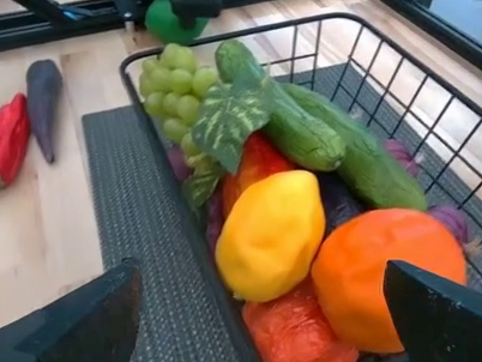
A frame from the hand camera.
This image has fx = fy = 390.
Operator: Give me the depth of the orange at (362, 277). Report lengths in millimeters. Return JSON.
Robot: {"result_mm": 181}
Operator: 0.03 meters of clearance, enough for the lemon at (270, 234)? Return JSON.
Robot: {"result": false}
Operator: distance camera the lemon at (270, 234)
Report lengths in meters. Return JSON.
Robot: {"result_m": 0.201}
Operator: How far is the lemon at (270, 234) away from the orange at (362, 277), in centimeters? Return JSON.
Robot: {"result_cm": 5.0}
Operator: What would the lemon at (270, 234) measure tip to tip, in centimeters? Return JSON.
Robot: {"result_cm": 7.7}
